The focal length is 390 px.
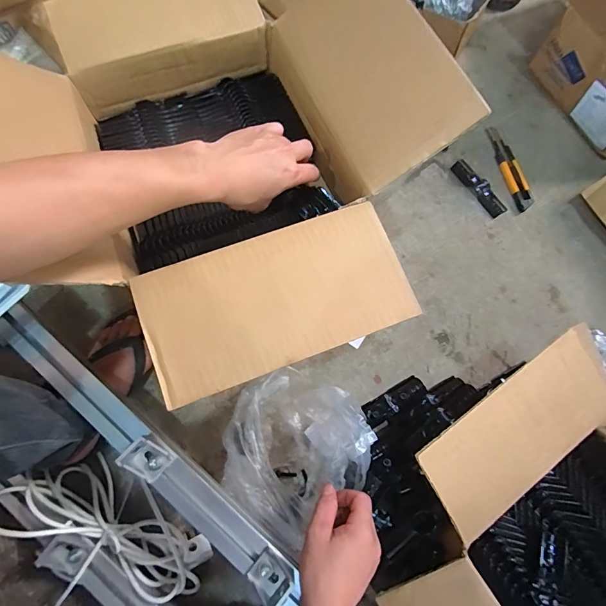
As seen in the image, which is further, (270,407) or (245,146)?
(270,407)

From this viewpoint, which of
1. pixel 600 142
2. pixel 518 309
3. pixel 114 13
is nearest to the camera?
pixel 114 13

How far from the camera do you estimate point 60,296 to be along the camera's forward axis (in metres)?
0.657

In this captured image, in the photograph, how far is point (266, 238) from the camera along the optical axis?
1.308 feet

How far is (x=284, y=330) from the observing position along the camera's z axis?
14.65 inches

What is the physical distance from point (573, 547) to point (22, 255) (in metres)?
0.684

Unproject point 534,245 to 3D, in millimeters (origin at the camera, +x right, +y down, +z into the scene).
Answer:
(427, -106, 711)

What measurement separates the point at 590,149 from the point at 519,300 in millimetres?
383

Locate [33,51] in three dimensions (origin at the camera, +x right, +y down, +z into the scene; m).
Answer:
(-0.382, -0.358, 0.547)

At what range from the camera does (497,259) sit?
699 millimetres

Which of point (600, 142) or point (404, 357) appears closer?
point (404, 357)

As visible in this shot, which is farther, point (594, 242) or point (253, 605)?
point (594, 242)

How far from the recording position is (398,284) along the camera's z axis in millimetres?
389

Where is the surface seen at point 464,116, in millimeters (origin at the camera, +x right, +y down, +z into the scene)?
(159, -183, 379)

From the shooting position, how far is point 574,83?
749mm

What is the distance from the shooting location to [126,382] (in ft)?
1.872

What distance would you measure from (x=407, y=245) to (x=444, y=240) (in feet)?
0.233

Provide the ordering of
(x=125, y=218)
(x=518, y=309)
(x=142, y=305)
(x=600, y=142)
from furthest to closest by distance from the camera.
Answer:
1. (x=600, y=142)
2. (x=518, y=309)
3. (x=142, y=305)
4. (x=125, y=218)

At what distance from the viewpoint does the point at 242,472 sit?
0.514m

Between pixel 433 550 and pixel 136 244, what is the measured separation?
538mm

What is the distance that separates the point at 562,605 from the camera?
469 mm

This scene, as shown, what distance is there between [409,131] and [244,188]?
0.185 m

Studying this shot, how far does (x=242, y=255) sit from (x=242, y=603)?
47.8 cm
